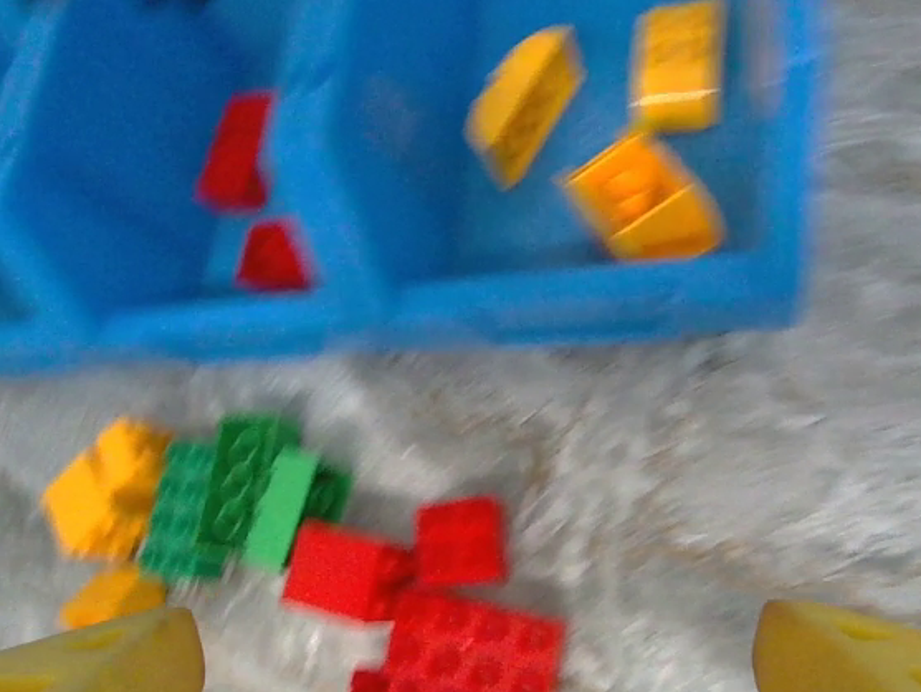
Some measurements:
### Turn this picture through a full turn: is the yellow brick seen at <677, 50> then on the left or right of it?
Right

### Would shifting the yellow brick seen at <677, 50> to the left, in the camera's view, reduce its clearance from the green lego seen at <280, 507>?
Yes

